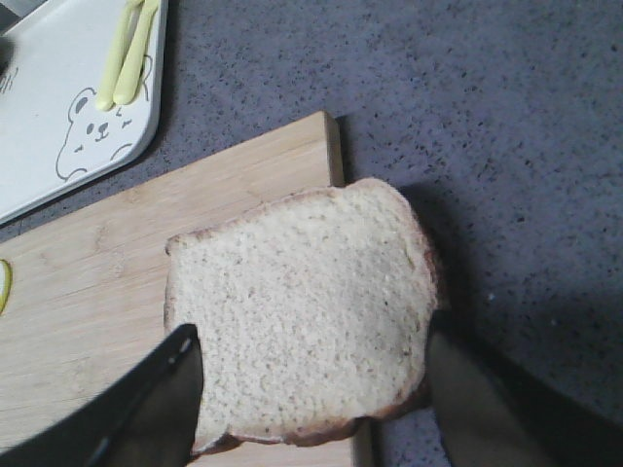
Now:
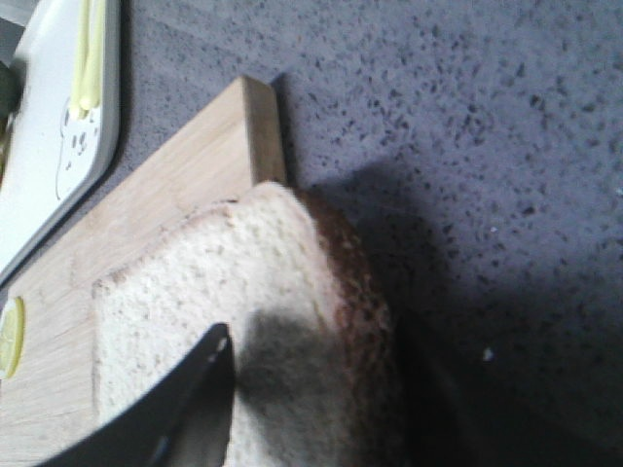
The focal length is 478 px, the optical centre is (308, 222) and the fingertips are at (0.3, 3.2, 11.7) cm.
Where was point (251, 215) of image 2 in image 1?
[355, 196]
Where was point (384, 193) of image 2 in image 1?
[424, 202]
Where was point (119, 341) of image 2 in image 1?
[202, 281]
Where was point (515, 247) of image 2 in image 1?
[511, 238]
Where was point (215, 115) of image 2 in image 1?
[294, 132]
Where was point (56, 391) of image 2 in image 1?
[66, 341]
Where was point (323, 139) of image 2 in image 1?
[377, 163]
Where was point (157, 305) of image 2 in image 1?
[252, 253]
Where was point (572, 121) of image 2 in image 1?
[548, 175]
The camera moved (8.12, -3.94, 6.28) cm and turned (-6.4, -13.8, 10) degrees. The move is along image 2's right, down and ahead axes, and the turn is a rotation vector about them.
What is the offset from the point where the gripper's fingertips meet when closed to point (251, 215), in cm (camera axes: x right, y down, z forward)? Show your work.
Same point in image 1: (355, 196)
Lens distortion: small
With the camera's turn undone = (355, 196) rotated by (6.4, 13.8, -10) degrees = (467, 120)
Shift in x = 467 − 251 = 216 px
Pixels from centre = 467 − 308 = 159 px
Depth = (focal length × move right − pixels from centre × move ahead) ÷ shift = (478 × 8.12 − 159 × 6.28) ÷ 216 = (3881.36 − 998.52) ÷ 216 = 2882.84 ÷ 216 = 13.3 cm
Right of the camera = (x − centre x) × depth ÷ focal length = (251 − 308) × 13.3 ÷ 478 = -1.6 cm
Down from the camera = (y − centre y) × depth ÷ focal length = (215 − 222) × 13.3 ÷ 478 = -0.2 cm
Offset = (right, down, depth) − fingertips = (-1.6, -0.2, 13.3) − (0.3, 3.2, 11.7) = (-1.9, -3.4, 1.6) cm
Is that point where the fingertips would close? no
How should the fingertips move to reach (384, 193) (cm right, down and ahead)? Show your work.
Same point in image 1: (424, 202)
Lens distortion: small
With the camera's turn undone = (424, 202) rotated by (6.4, 13.8, -10) degrees = (547, 111)
Shift in x = 547 − 384 = 163 px
Pixels from centre = 547 − 308 = 239 px
Depth = (focal length × move right − pixels from centre × move ahead) ÷ shift = (478 × 8.12 − 239 × 6.28) ÷ 163 = (3881.36 − 1500.92) ÷ 163 = 2380.44 ÷ 163 = 14.6 cm
Right of the camera = (x − centre x) × depth ÷ focal length = (384 − 308) × 14.6 ÷ 478 = 2.3 cm
Down from the camera = (y − centre y) × depth ÷ focal length = (193 − 222) × 14.6 ÷ 478 = -0.9 cm
Offset = (right, down, depth) − fingertips = (2.3, -0.9, 14.6) − (0.3, 3.2, 11.7) = (2.0, -4.1, 2.9) cm
Is that point where the fingertips would close? no
